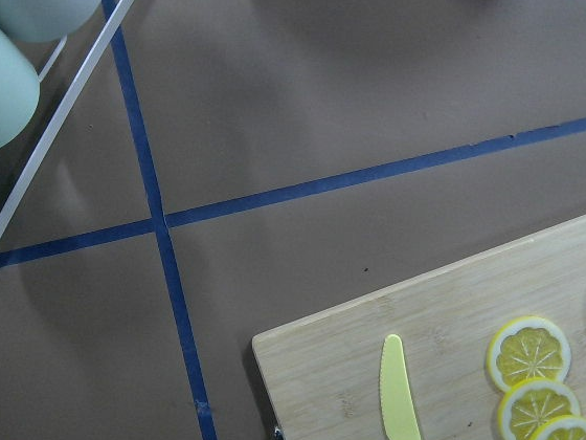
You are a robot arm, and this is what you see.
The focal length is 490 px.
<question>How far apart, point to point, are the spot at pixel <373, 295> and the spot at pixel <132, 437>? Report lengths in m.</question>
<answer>0.195 m</answer>
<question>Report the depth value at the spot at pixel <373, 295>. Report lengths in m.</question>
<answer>0.341 m</answer>
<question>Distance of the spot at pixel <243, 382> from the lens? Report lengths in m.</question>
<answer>0.345 m</answer>
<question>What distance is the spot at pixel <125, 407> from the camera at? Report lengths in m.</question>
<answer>0.341 m</answer>
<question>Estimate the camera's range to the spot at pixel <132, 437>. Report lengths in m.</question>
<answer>0.340 m</answer>
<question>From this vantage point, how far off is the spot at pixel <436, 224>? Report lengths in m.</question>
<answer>0.354 m</answer>
